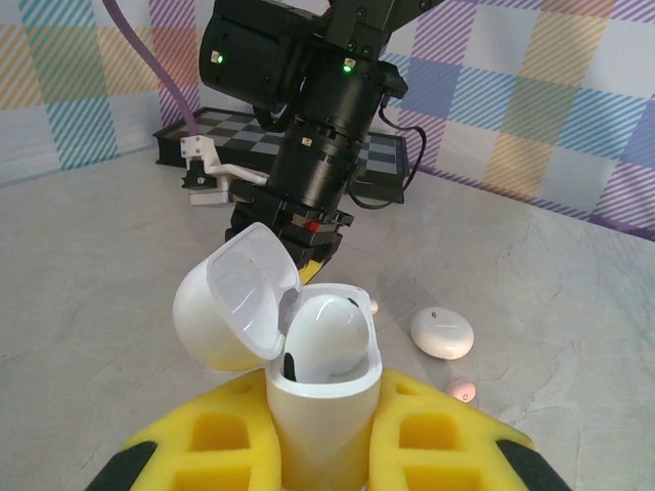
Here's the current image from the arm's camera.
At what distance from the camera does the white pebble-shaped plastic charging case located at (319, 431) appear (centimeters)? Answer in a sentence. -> The image puts the white pebble-shaped plastic charging case located at (319, 431) at a depth of 6.5 centimetres.
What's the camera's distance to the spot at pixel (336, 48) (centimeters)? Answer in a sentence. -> In camera coordinates, the spot at pixel (336, 48) has a depth of 25.4 centimetres.
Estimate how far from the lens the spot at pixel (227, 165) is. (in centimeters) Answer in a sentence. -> The distance from the camera to the spot at pixel (227, 165) is 30.5 centimetres.
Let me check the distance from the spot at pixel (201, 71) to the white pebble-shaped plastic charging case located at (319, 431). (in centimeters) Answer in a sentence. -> distance from the spot at pixel (201, 71) to the white pebble-shaped plastic charging case located at (319, 431) is roughly 26.9 centimetres
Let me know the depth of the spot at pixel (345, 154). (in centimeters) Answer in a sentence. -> The image puts the spot at pixel (345, 154) at a depth of 27.6 centimetres.
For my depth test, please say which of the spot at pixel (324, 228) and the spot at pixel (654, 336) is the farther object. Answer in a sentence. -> Of the spot at pixel (324, 228) and the spot at pixel (654, 336), the one sitting further away is the spot at pixel (654, 336).
